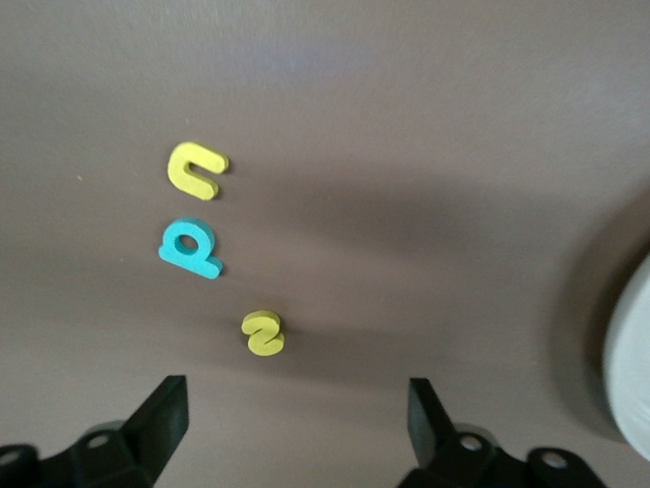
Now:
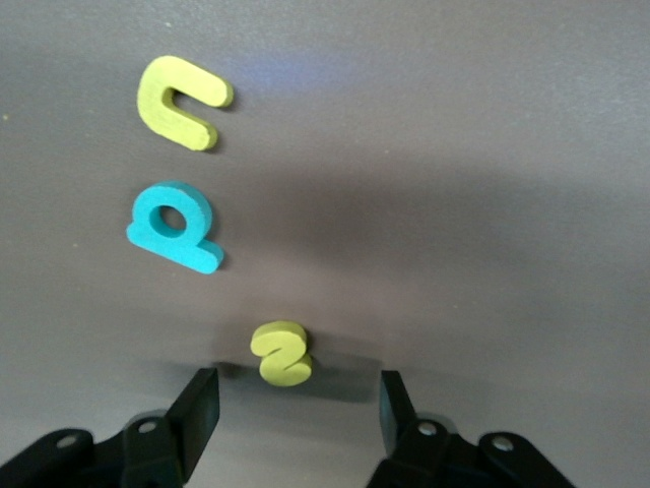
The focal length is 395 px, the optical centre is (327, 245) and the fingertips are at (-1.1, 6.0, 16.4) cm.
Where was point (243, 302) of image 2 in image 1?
[236, 297]
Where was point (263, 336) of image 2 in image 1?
[250, 320]
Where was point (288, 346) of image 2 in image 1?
[267, 327]
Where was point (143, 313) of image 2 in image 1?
[167, 305]
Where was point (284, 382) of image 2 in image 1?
[264, 352]
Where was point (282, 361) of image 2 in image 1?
[263, 338]
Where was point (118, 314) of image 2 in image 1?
[149, 306]
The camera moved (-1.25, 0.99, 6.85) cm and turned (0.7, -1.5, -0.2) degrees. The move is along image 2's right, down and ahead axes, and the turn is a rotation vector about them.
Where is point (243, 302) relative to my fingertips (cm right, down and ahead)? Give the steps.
Match in image 1: (236, 297)
Lens distortion: small
Corrected for the turn = (236, 297) rotated by (-0.7, 1.5, 0.2) degrees = (246, 301)
Shift in x = 246 - 243 = 3 px, too small to triangulate
Depth by eye ≈ 14.7 cm
Right of the camera = (x - centre x) × depth / focal length = (243 - 327) × 14.7 / 395 = -3.1 cm
Down from the camera = (y - centre y) × depth / focal length = (302 - 245) × 14.7 / 395 = 2.1 cm
Offset = (right, down, depth) - fingertips = (-3.1, 2.1, 14.7) - (-1.1, 6.0, 16.4) = (-2.0, -3.9, -1.7) cm
Between the fingers? no
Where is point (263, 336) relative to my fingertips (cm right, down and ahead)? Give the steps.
Match in image 1: (250, 320)
Lens distortion: small, but there's too little parallax to triangulate reliably
Depth by eye ≈ 14.4 cm
Right of the camera = (x - centre x) × depth / focal length = (263 - 327) × 14.4 / 395 = -2.3 cm
Down from the camera = (y - centre y) × depth / focal length = (336 - 245) × 14.4 / 395 = 3.3 cm
Offset = (right, down, depth) - fingertips = (-2.3, 3.3, 14.4) - (-1.1, 6.0, 16.4) = (-1.2, -2.7, -2.0) cm
Between the fingers? no
